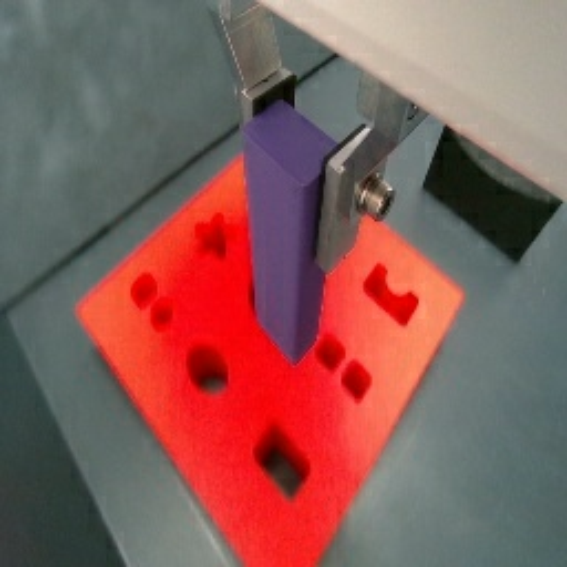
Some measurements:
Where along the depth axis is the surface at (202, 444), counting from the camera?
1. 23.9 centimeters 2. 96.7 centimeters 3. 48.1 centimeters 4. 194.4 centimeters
1.
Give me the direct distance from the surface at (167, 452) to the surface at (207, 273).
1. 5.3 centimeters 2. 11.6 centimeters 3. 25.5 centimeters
2.
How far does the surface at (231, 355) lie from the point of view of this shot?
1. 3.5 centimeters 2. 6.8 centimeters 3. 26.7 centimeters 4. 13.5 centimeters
3.
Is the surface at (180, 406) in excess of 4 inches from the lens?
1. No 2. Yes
2.
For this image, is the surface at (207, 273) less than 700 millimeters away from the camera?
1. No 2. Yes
2.
